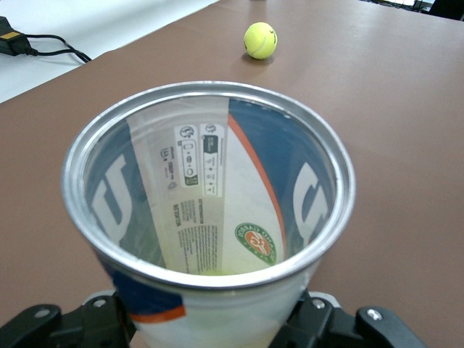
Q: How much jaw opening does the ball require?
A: 6.7 cm
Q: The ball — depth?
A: 54.6 cm
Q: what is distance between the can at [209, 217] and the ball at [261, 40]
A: 47.1 cm
